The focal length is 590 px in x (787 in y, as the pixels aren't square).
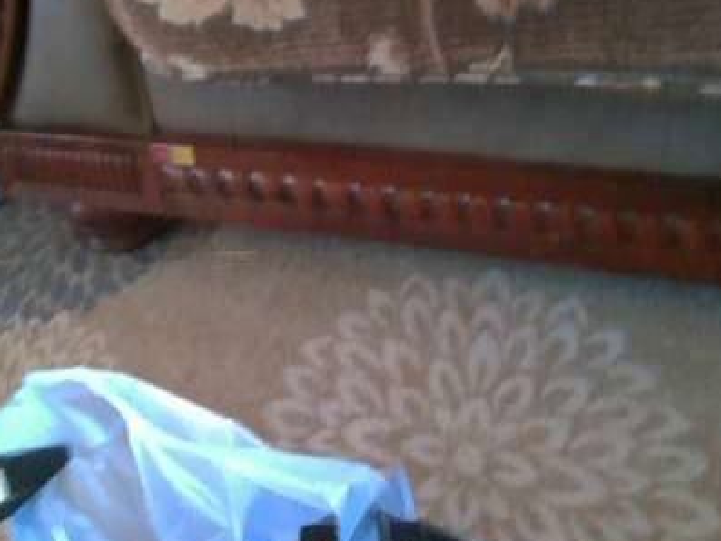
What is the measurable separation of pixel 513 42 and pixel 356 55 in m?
0.124

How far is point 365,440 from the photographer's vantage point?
62.2 centimetres

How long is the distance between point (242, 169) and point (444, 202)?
0.232 m

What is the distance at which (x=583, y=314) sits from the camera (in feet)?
2.325

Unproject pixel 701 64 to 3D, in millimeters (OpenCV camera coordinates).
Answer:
(238, -107, 442)

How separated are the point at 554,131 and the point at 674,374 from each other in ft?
0.790

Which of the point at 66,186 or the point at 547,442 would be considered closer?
the point at 547,442

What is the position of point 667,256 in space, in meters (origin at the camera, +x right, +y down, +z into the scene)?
(0.299, -0.008, 0.602)

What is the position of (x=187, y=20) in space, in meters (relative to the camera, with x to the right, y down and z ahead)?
(-0.152, -0.163, 0.524)

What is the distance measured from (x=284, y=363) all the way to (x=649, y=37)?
17.25 inches

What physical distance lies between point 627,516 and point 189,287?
559mm

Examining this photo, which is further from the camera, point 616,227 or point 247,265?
point 247,265

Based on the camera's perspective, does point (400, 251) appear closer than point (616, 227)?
No

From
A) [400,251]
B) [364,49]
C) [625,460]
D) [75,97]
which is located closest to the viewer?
[364,49]

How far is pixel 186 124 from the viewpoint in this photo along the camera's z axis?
0.692 m

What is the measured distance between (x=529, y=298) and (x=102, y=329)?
1.785 ft

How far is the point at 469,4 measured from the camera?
0.463m

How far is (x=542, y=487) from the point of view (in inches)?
22.54

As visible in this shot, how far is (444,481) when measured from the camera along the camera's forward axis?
58.4 cm

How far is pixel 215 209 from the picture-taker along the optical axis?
724mm

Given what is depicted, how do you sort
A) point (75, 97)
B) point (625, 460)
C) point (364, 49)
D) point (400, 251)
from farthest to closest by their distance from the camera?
point (400, 251)
point (75, 97)
point (625, 460)
point (364, 49)

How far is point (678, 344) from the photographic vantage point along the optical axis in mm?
670

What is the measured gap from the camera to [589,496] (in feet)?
1.848
